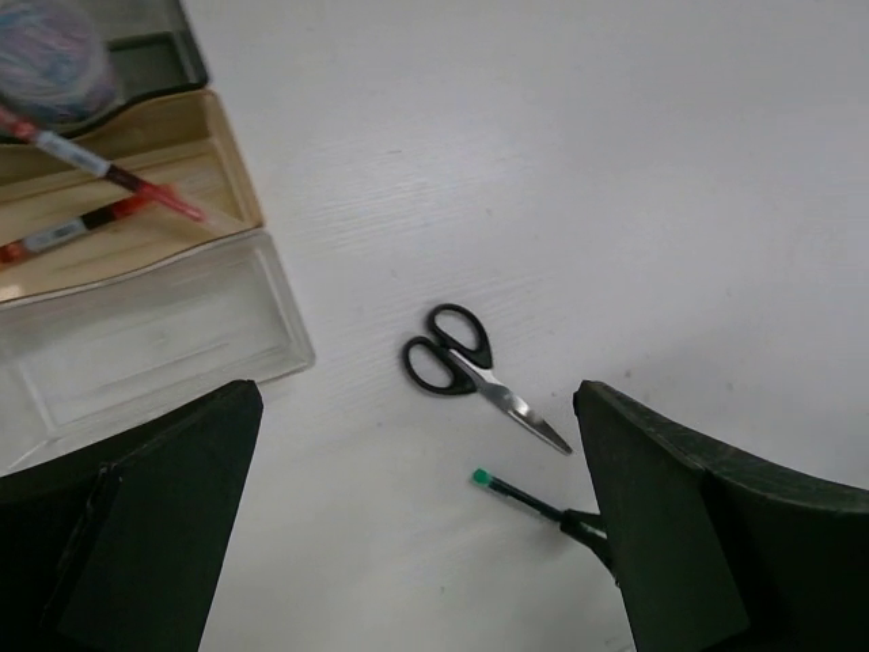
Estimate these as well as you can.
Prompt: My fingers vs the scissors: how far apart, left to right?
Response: 1.1 in right

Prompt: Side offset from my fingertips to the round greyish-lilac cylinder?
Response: 7.4 in left

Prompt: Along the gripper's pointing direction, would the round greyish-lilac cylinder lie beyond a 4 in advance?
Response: Yes

